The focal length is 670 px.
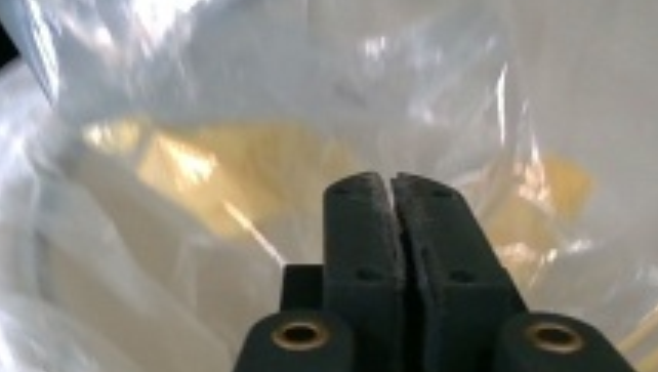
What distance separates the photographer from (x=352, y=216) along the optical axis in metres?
0.097

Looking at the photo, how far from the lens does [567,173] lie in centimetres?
24.0

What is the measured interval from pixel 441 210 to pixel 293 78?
0.436 ft

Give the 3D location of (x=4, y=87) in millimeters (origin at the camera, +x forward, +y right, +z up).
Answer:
(187, -91, 27)

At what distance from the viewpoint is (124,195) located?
18.4 cm

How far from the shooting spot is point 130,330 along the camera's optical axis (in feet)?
0.570

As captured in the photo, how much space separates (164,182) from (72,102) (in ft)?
0.116

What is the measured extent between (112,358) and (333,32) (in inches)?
5.17

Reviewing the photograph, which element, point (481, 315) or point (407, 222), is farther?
point (407, 222)

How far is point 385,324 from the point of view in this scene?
0.081 metres

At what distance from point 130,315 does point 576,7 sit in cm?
16.4

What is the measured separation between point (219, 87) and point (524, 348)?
0.514 ft

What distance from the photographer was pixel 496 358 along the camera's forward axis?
74 millimetres

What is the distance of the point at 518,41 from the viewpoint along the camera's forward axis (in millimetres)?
236

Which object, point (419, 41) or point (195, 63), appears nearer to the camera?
point (195, 63)

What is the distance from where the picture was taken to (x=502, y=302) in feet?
0.257

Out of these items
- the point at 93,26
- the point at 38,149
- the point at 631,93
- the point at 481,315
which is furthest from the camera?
the point at 631,93

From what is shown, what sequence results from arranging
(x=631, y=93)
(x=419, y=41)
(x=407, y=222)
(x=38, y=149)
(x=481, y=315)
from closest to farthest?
(x=481, y=315) → (x=407, y=222) → (x=38, y=149) → (x=631, y=93) → (x=419, y=41)

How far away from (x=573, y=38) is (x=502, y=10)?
0.087ft

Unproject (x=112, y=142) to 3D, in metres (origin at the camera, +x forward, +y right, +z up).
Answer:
(0.184, -0.059, 0.012)

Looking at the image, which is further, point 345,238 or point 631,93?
point 631,93

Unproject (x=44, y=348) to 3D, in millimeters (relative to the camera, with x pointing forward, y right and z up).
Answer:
(130, -56, -32)

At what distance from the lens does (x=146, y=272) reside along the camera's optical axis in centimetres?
18.5
